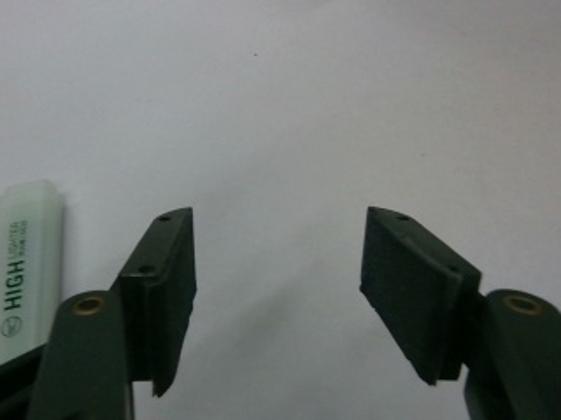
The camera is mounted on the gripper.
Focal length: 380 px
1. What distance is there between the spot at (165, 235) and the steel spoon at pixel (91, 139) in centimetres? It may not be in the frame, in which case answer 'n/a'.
n/a
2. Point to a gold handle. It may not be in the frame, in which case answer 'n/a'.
n/a
